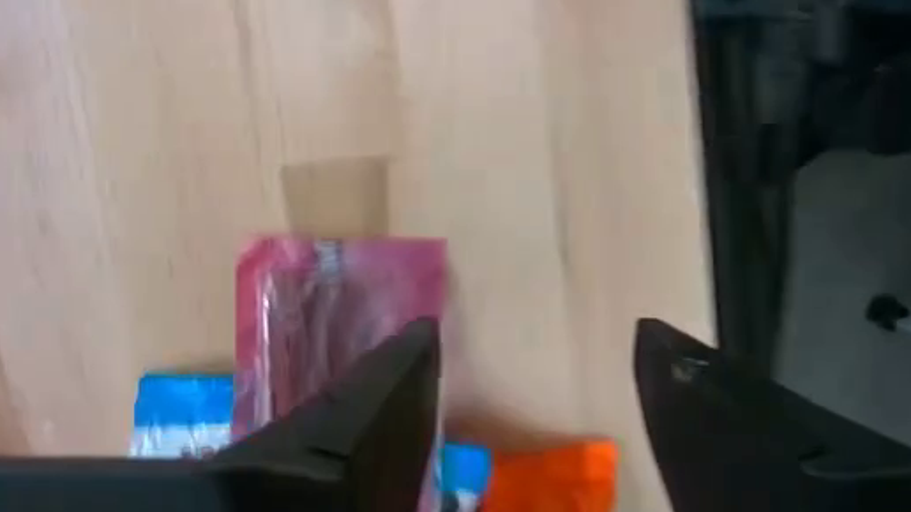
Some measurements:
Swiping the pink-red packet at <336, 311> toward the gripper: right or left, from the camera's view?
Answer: Right
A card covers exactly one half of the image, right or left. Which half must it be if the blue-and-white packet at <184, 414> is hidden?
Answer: Left
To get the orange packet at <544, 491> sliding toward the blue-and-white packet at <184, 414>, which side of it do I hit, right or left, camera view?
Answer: Right
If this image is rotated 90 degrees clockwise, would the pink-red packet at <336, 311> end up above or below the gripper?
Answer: Above
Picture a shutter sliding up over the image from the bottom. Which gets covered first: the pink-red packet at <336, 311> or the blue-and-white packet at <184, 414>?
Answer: The blue-and-white packet
